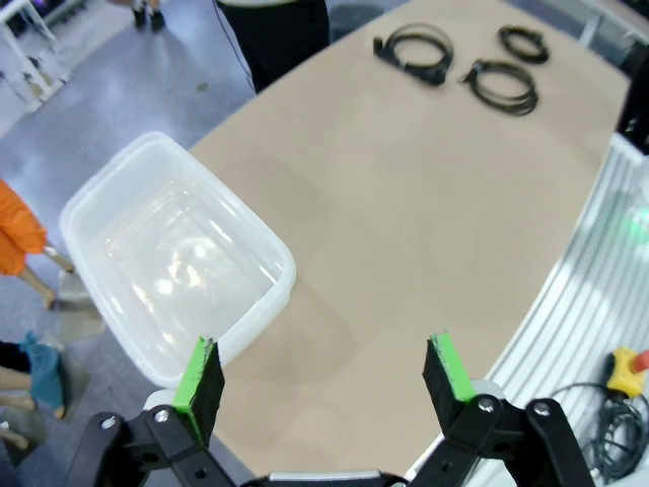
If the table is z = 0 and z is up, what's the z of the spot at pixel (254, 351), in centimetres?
It's 0.0 centimetres up.
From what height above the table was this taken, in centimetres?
The camera is at 47.3 centimetres.
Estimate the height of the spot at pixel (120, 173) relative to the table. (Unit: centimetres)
Its height is 9.5 centimetres.
